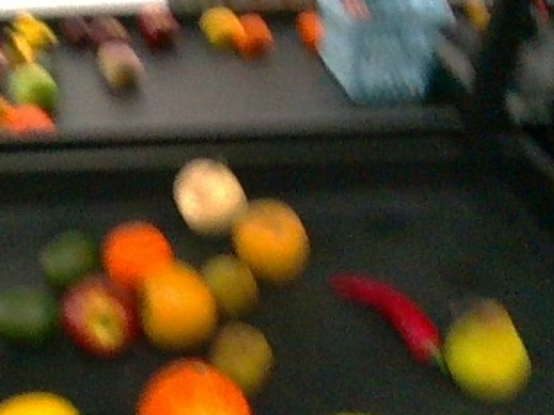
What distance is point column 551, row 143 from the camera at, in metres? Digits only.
1.182

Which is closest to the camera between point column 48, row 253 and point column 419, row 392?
point column 419, row 392

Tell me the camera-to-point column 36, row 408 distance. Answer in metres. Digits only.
0.591

